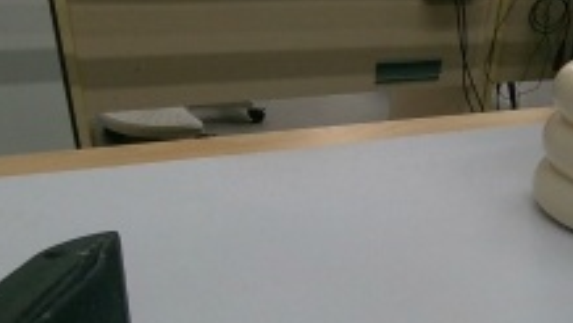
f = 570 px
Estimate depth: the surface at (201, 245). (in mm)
334
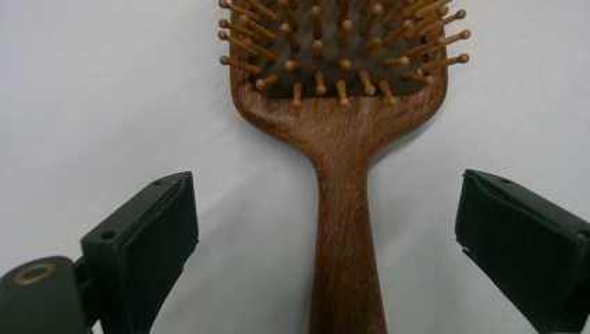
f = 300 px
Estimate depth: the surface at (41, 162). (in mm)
125
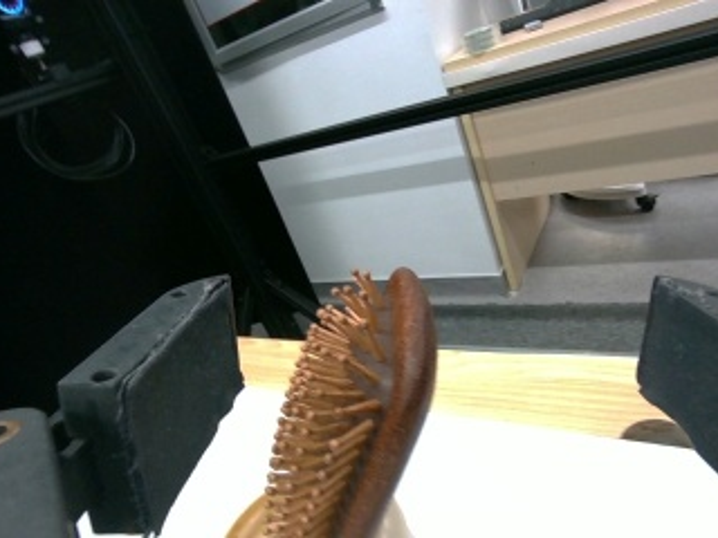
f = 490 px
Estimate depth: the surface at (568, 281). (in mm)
1501
